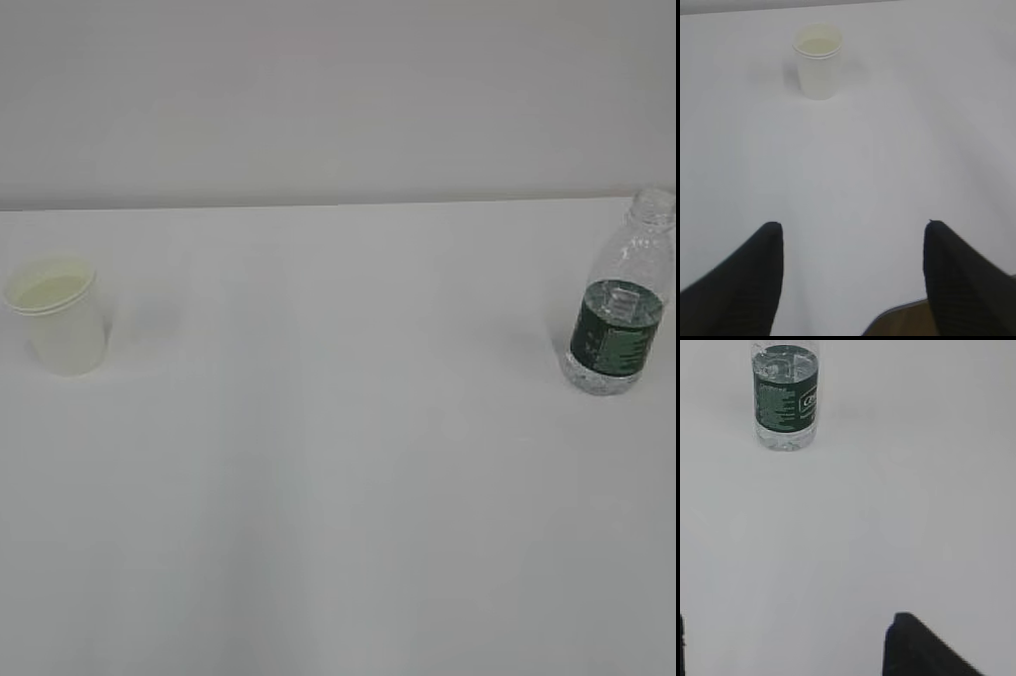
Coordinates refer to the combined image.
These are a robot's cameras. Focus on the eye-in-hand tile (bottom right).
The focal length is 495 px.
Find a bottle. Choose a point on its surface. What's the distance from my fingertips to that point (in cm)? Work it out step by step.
Where the fingertips would meet: pixel (781, 630), depth ≈ 12.1 cm
Bottle: pixel (784, 383), depth ≈ 42.2 cm
Forward = object depth - fingertip depth = 42.2 - 12.1 = 30.1 cm
Right of the fingertips ≈ 0.0 cm
Down from the fingertips ≈ -14.7 cm
Straight-line distance = √(forward² + right² + down²) = √(30.1² + 0.0² + (-14.7)²) = 33.5 cm
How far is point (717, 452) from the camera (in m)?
0.48
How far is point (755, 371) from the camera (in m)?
0.43
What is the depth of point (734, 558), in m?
0.41
